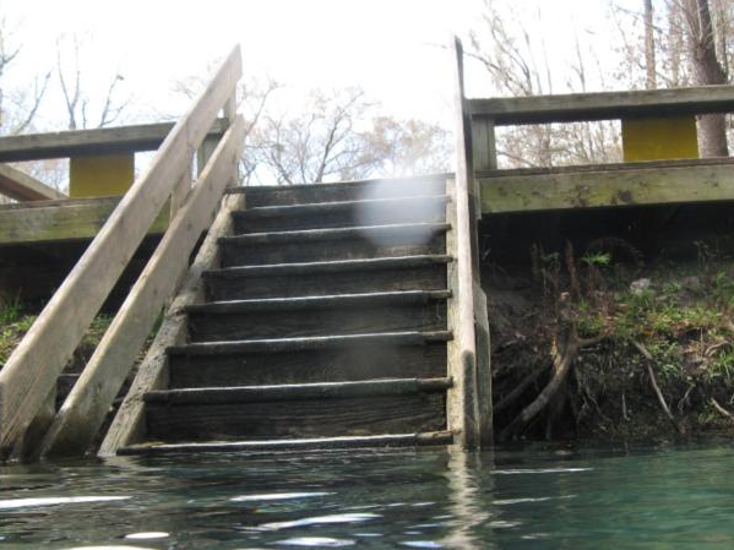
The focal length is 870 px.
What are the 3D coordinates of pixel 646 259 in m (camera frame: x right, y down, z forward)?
(2.04, -0.12, 6.33)

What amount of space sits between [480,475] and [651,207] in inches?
149

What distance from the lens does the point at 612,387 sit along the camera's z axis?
188 inches

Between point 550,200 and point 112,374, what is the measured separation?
2.99 metres

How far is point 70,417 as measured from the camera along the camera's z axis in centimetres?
368

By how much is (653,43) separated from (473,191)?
10.7 meters

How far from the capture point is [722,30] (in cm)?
1134

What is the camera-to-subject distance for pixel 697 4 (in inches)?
399

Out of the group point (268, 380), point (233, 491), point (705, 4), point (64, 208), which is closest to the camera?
point (233, 491)

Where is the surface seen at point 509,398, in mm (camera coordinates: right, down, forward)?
(770, 670, 4686)

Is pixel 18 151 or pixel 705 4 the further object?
pixel 705 4

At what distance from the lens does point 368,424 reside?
3956 millimetres

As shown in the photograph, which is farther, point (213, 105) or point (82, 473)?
point (213, 105)

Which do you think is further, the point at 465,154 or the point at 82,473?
the point at 465,154

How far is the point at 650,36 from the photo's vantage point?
14470 mm

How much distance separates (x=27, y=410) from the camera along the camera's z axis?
3.44 metres

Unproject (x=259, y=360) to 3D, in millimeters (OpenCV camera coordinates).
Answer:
(-554, 441, 4447)

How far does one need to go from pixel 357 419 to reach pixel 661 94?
3304mm

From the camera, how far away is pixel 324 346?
4.34 meters

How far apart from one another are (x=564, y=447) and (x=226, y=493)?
75.7 inches

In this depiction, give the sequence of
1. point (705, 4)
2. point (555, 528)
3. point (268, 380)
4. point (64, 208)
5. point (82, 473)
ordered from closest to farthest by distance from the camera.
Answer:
point (555, 528) → point (82, 473) → point (268, 380) → point (64, 208) → point (705, 4)

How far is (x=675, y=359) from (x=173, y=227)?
297 centimetres

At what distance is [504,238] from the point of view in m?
6.32
